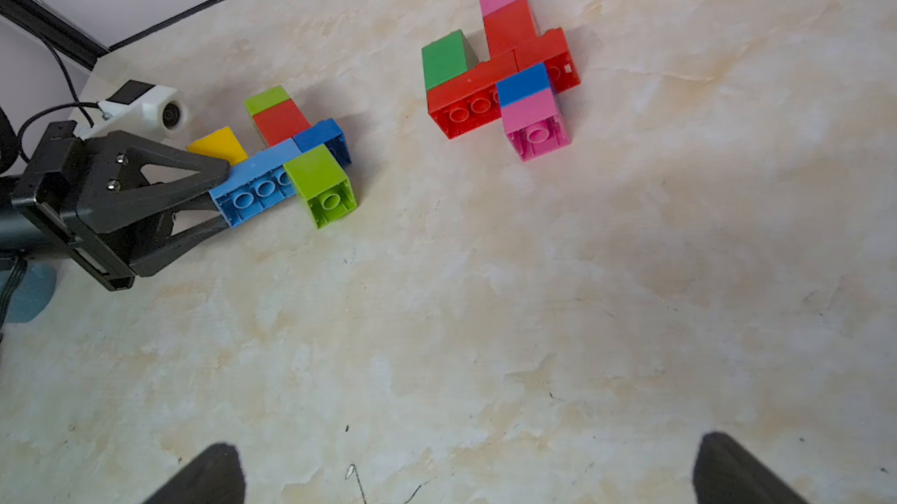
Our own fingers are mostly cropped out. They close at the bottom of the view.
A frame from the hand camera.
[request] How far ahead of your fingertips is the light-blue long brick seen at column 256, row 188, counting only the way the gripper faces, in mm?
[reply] 237
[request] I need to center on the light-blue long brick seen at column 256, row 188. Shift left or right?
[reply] left
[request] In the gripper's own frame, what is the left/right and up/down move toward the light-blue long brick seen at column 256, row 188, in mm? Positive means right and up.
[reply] [-152, -54]
